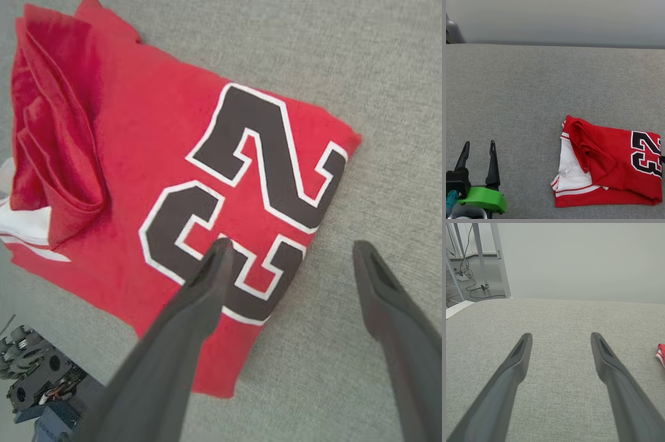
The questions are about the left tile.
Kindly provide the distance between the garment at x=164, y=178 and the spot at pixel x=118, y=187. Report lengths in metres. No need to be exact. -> 0.03 m
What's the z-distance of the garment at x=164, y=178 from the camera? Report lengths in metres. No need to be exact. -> 0.16 m
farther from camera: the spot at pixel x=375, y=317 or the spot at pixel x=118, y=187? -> The spot at pixel x=118, y=187
